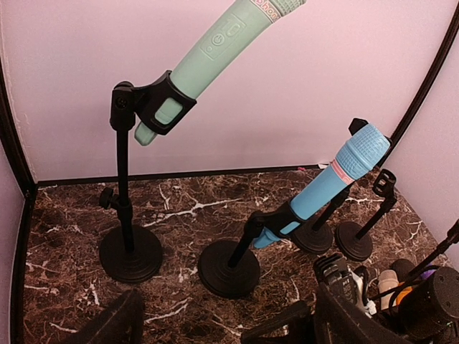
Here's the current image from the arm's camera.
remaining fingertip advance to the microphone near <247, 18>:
5.0 inches
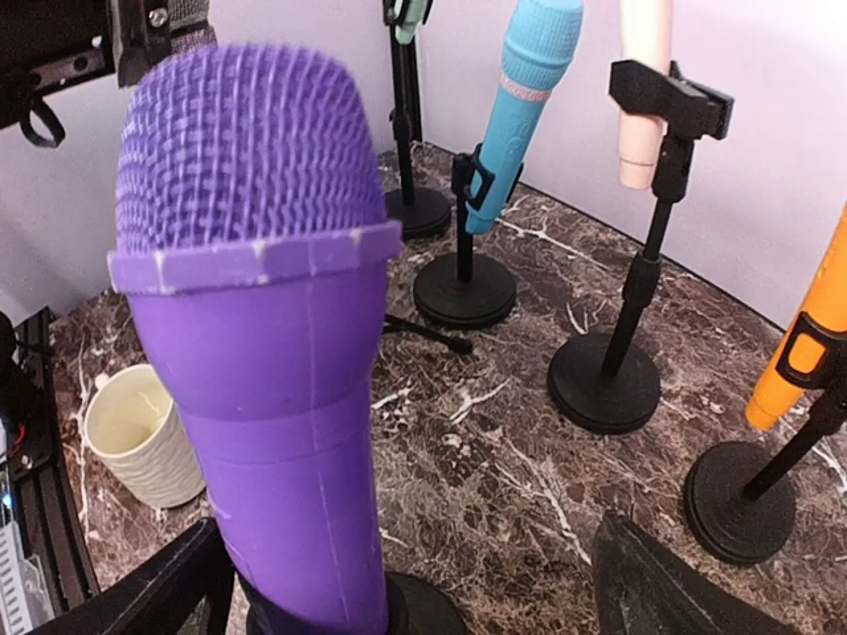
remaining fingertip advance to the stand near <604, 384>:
9.9 inches
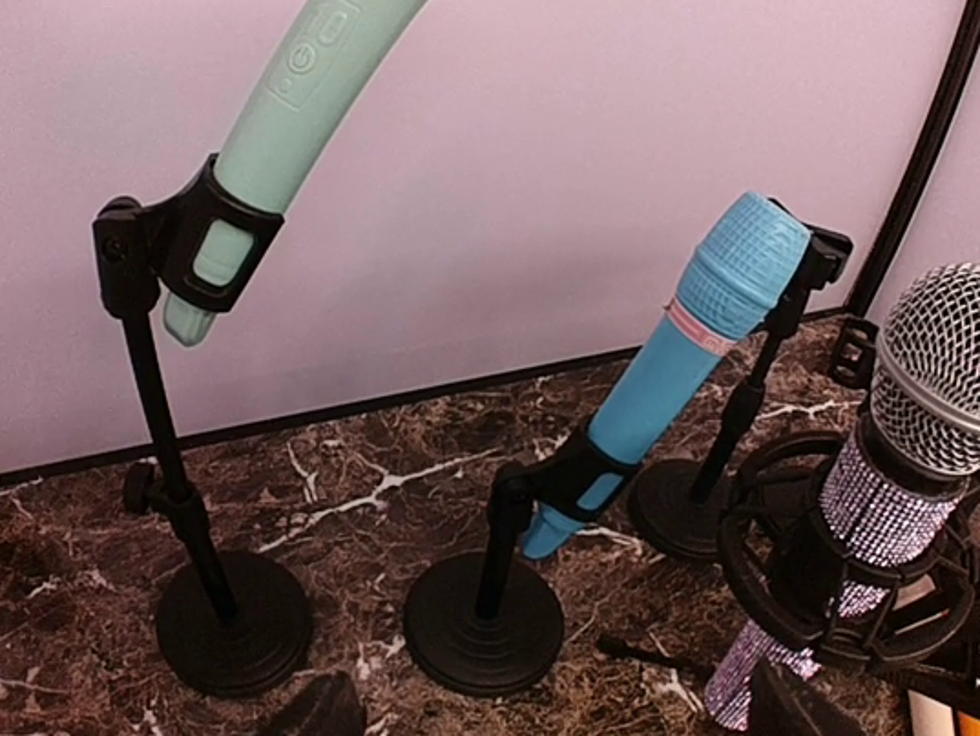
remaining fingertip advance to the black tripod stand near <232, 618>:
7.8 inches
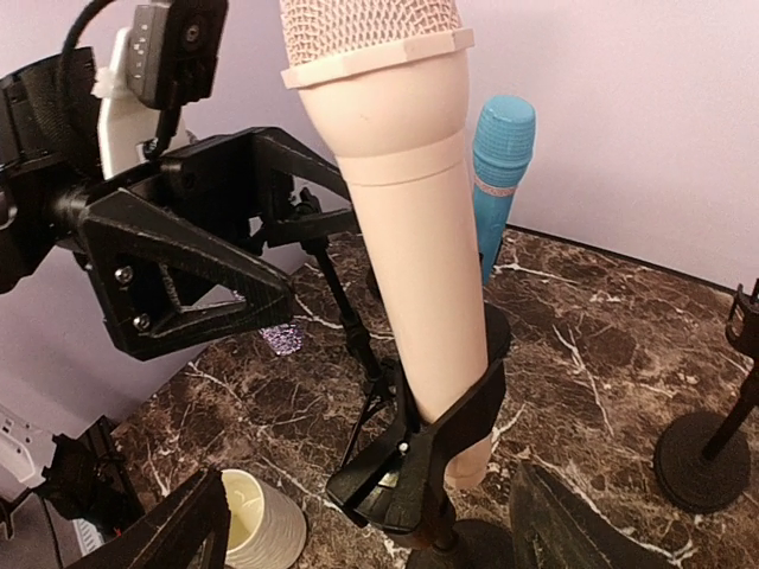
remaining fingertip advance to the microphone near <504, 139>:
8.1 inches
